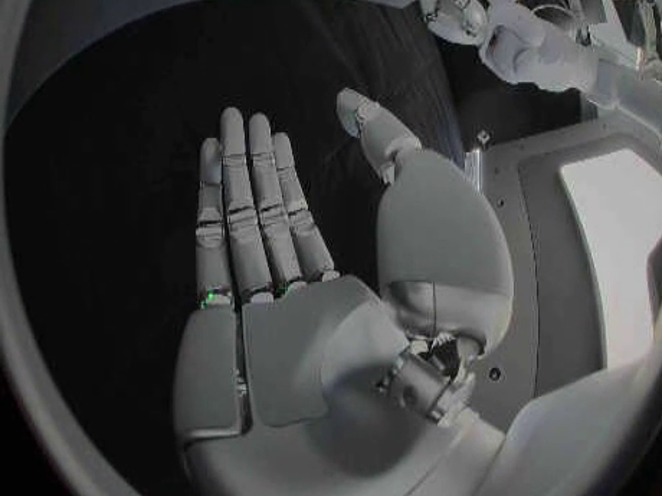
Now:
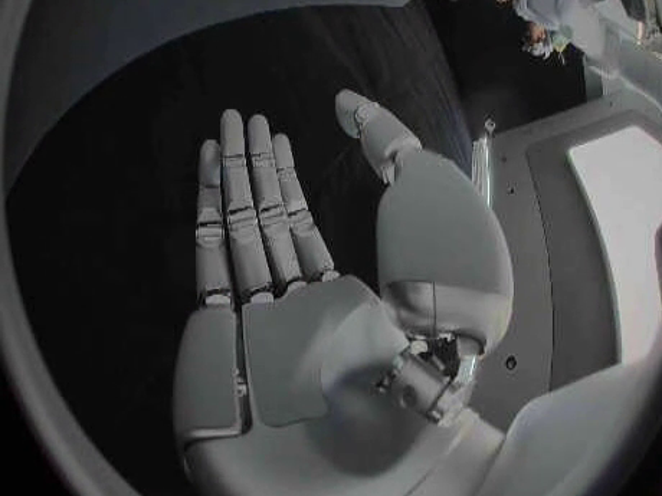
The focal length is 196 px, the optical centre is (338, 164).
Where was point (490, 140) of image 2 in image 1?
[482, 151]
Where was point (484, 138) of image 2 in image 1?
[477, 150]
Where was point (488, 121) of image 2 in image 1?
[481, 133]
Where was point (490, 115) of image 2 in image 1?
[483, 128]
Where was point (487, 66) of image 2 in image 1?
[483, 78]
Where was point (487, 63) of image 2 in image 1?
[483, 75]
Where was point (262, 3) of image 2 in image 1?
out of view
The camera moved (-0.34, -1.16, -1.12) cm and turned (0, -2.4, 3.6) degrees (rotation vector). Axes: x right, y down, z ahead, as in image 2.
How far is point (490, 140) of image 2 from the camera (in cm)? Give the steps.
Match in image 1: (482, 151)
Lens distortion: too large to triangulate
Estimated depth ~ 247.8 cm
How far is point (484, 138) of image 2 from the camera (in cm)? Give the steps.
Match in image 1: (477, 150)
Lens distortion: too large to triangulate
Estimated depth ~ 251.5 cm
